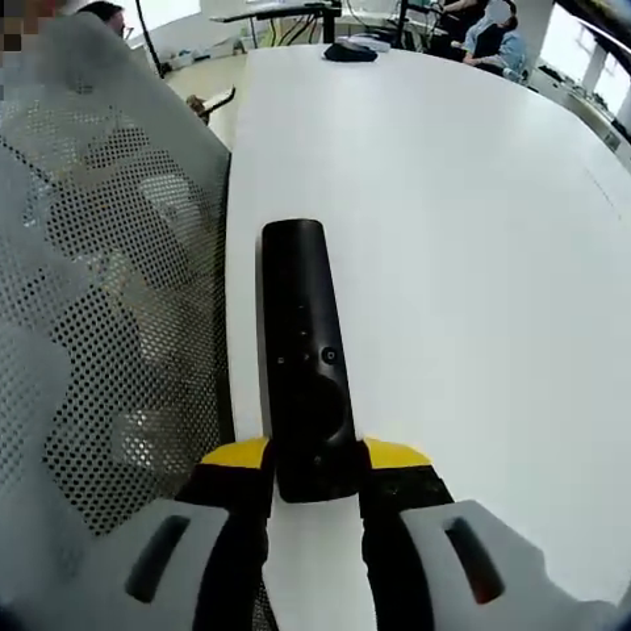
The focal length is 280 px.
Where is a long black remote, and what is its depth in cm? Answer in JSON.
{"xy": [320, 452], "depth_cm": 11.1}
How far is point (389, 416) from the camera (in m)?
0.134
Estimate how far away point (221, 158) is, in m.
0.206
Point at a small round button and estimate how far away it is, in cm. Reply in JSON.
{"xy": [331, 355], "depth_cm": 12.9}
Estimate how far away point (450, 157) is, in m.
0.218
